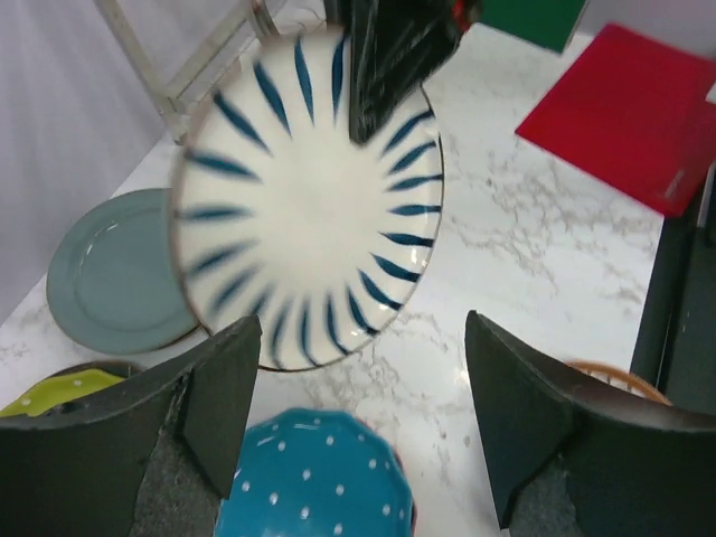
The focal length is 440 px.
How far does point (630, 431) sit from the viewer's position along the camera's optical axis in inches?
2.17

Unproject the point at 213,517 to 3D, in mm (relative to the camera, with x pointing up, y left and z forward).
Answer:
(-60, 36, 104)

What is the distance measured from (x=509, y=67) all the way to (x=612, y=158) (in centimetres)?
22.1

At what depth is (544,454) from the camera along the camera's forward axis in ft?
0.27

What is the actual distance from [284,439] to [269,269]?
288 millimetres

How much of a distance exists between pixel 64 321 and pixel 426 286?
42.0 cm

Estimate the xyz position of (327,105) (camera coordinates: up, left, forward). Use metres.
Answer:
(0.089, 0.020, 0.236)

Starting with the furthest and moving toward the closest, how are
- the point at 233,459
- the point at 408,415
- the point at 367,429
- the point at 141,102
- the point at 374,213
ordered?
the point at 141,102, the point at 408,415, the point at 367,429, the point at 374,213, the point at 233,459

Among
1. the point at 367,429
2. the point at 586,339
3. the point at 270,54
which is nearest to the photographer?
the point at 270,54

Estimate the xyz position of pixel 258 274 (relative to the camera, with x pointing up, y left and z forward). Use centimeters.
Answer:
(-0.2, 4.9, 20.2)

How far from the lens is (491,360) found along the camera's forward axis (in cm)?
11.5

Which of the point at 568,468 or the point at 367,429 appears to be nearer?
the point at 568,468

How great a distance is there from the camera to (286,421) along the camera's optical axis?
1.438 feet

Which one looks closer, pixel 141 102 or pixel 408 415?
pixel 408 415

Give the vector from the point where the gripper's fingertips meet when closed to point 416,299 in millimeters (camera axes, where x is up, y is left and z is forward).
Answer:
(-17, -65, 385)

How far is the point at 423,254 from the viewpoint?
25.9 centimetres

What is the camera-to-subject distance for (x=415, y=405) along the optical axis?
48.1 cm

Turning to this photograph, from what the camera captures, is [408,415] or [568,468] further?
[408,415]

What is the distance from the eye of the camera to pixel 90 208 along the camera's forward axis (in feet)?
1.94

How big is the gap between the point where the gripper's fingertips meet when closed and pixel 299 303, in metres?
0.07

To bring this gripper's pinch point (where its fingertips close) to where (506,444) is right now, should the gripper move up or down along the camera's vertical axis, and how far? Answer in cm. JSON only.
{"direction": "down", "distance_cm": 2.3}

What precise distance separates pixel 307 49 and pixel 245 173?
0.239 feet

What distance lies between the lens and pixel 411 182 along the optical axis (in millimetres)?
266

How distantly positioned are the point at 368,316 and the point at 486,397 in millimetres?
113

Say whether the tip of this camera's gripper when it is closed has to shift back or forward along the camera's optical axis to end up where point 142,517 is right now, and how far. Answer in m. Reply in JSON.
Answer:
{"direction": "back", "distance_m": 0.075}

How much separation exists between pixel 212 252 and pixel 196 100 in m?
0.58

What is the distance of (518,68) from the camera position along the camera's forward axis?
0.70 metres
